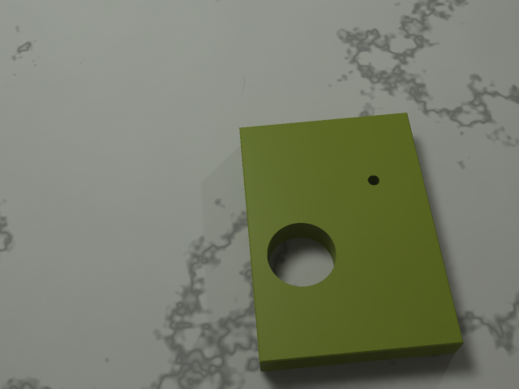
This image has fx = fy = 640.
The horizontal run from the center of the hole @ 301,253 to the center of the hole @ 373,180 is 48 millimetres.
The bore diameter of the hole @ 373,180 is 5 millimetres.
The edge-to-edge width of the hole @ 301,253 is 29 millimetres.
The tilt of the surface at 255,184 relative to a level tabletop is 0 degrees.
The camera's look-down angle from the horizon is 61 degrees.
